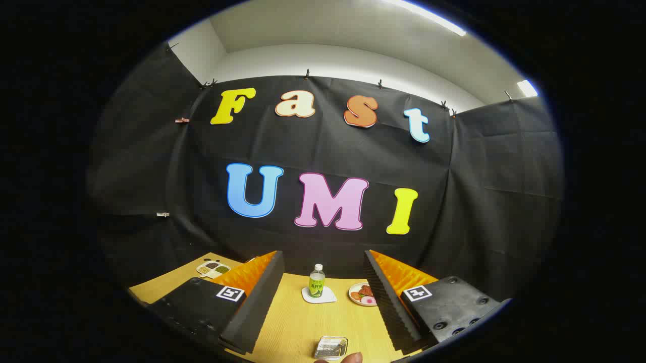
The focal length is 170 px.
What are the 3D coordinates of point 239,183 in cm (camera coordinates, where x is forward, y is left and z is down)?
(84.0, 48.7, -3.2)

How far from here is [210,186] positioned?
0.833 metres

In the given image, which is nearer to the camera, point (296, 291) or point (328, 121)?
point (296, 291)

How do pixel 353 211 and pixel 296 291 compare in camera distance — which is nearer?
pixel 296 291

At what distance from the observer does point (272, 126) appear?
844 millimetres

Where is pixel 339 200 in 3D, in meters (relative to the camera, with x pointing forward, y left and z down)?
(0.854, -0.065, 0.073)

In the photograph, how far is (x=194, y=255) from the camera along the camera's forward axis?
2.725 ft

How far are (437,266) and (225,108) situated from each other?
6.005 ft

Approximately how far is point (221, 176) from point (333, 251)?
0.817m

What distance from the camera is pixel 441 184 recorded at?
2.854 feet

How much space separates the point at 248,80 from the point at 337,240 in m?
1.362

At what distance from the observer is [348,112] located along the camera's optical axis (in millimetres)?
857

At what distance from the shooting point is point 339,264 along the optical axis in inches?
33.70

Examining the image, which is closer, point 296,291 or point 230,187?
point 296,291

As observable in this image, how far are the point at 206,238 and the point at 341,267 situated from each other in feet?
2.962

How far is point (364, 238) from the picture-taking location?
860 millimetres

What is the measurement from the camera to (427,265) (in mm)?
822

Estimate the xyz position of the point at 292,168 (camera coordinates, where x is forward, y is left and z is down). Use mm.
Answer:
(849, 177, -120)

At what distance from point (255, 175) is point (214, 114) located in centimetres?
62.5

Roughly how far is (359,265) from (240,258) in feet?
2.395

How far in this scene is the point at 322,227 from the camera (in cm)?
85.5
